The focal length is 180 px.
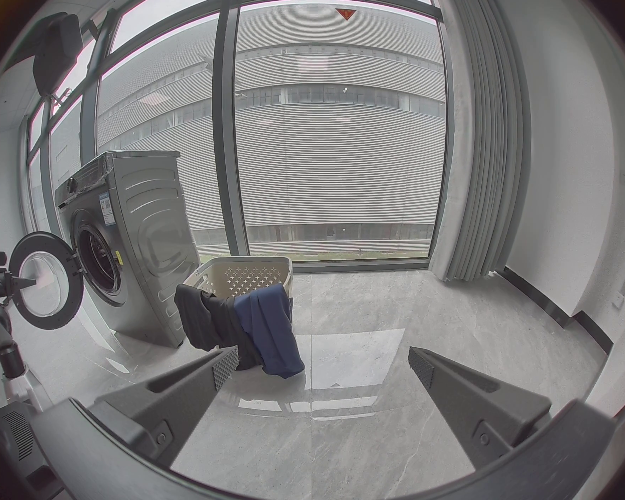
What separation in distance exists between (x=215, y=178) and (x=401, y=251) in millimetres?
1443

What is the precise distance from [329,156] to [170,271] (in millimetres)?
1063

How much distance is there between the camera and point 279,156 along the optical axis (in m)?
1.068

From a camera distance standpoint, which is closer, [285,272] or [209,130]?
[285,272]

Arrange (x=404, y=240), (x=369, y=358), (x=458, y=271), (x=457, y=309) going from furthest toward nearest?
(x=404, y=240), (x=458, y=271), (x=457, y=309), (x=369, y=358)

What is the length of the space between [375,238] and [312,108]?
0.975 metres

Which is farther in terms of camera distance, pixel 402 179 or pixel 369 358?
pixel 402 179

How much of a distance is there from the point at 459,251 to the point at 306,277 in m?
1.051

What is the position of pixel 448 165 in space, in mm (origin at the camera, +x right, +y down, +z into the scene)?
(942, -601, 1024)

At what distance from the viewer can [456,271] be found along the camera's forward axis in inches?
41.82

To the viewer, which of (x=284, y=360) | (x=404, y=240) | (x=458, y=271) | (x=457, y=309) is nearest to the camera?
(x=284, y=360)

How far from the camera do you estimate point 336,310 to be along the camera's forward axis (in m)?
0.936

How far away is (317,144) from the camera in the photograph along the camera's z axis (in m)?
1.042

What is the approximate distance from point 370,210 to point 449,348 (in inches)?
37.31

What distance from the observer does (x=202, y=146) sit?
0.985 metres

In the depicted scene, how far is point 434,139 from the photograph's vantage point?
100.3 centimetres

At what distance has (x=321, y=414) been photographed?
1.504 ft

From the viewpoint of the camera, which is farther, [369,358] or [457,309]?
[457,309]

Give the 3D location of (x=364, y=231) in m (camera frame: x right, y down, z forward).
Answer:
(0.375, -0.133, 1.284)

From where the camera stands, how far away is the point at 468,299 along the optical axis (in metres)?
0.914

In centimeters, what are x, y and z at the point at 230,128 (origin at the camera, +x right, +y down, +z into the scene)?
(-49.7, -73.3, 93.2)

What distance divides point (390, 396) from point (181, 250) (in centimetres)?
106.5

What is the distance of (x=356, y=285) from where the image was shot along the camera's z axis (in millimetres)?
1142
